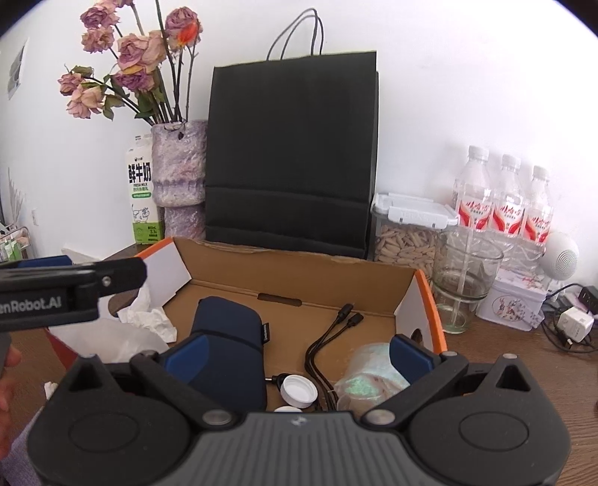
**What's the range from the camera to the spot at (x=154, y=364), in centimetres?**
Roughly 7.6 centimetres.

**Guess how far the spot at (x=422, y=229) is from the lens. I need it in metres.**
0.327 metres.

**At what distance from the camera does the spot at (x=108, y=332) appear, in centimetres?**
19.9 centimetres or so.

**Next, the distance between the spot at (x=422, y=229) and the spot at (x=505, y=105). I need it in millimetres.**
approx 280 millimetres

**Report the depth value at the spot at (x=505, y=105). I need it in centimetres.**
That's 29.7 centimetres.

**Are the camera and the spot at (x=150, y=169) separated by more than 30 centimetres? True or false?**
true

